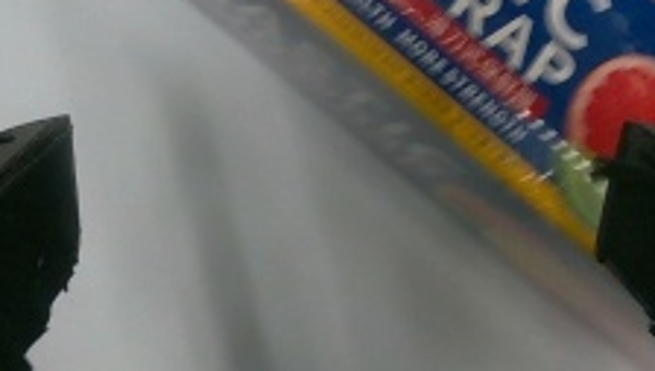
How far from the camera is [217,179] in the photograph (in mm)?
165

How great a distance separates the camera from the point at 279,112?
0.169m

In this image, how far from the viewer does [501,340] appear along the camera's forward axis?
188 mm

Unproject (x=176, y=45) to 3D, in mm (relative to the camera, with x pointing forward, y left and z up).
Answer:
(161, 39, 37)

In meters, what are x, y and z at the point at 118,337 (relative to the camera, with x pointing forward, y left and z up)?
(0.161, 0.053, -0.039)

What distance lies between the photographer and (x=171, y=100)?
0.161m

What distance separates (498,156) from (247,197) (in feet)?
0.225

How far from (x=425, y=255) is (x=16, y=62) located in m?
0.120

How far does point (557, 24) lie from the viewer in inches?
5.02

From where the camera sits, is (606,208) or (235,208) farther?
(235,208)

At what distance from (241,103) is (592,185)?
0.085m

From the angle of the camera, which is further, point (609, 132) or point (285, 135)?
point (285, 135)

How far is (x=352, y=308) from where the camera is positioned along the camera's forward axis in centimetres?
17.6

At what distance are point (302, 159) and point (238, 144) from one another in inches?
0.70

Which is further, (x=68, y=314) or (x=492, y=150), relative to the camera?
(x=68, y=314)

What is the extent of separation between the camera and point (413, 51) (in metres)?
0.120

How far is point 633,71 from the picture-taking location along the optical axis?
0.434 ft

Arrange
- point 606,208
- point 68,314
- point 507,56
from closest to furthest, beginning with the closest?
1. point 606,208
2. point 507,56
3. point 68,314

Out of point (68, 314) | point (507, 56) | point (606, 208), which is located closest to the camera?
point (606, 208)

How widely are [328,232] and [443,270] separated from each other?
1.35 inches

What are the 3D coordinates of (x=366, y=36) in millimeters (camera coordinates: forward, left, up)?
(118, -7, 28)

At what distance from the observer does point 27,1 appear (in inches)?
5.94

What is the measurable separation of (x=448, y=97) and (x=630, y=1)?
45 mm
